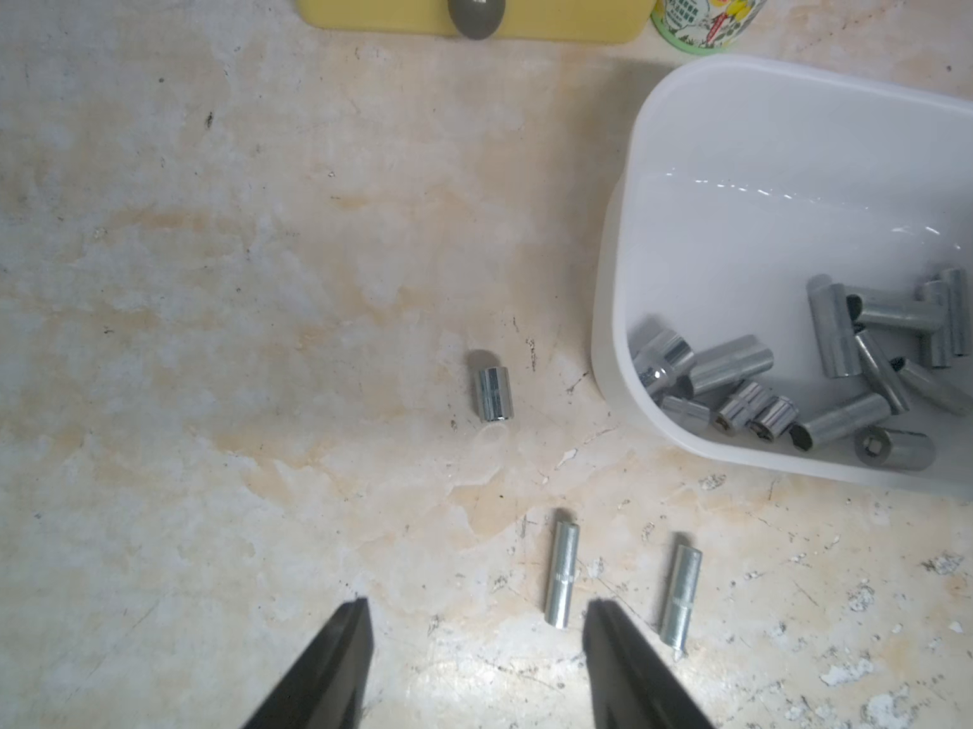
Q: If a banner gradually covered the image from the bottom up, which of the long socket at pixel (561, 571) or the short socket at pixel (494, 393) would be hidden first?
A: The long socket.
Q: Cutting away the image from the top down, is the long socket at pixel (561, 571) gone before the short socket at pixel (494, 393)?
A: No.
